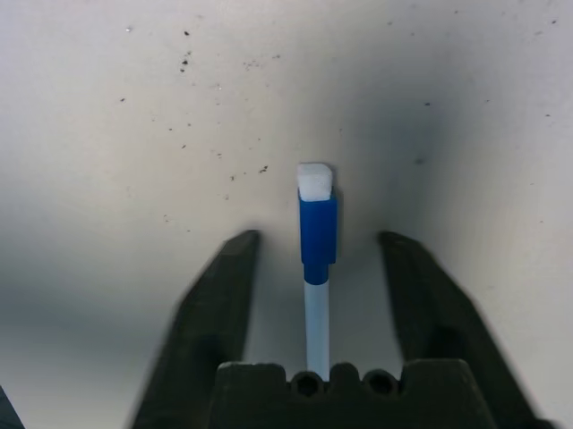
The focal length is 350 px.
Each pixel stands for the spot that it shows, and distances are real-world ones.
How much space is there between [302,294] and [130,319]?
71 mm

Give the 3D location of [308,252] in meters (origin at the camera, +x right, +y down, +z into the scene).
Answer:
(0.008, 0.014, 0.120)

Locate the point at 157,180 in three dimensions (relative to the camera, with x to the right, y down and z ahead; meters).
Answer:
(-0.041, -0.010, 0.114)

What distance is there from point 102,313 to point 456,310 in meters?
0.130

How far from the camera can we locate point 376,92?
101 millimetres

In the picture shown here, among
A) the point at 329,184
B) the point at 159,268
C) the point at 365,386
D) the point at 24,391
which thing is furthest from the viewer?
the point at 24,391

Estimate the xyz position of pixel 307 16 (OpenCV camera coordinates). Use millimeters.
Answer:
(6, -51, 92)

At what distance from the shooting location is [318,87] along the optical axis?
101 mm

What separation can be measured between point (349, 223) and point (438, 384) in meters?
0.066

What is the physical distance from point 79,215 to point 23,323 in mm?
63

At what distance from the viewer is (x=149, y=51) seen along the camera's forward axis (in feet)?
0.315

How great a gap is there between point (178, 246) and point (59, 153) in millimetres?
48

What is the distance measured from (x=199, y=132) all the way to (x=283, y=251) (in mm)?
50

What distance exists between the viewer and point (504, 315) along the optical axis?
0.464 feet

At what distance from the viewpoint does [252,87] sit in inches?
3.96

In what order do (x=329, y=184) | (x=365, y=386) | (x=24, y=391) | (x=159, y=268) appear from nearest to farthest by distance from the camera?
(x=365, y=386) < (x=329, y=184) < (x=159, y=268) < (x=24, y=391)

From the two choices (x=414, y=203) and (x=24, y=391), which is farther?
(x=24, y=391)

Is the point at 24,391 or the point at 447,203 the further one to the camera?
the point at 24,391

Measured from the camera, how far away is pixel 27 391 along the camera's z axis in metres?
0.164

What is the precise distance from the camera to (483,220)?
0.121 m

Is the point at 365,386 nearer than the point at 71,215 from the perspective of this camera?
Yes

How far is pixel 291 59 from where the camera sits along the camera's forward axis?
0.319 feet

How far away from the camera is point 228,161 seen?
0.111 meters
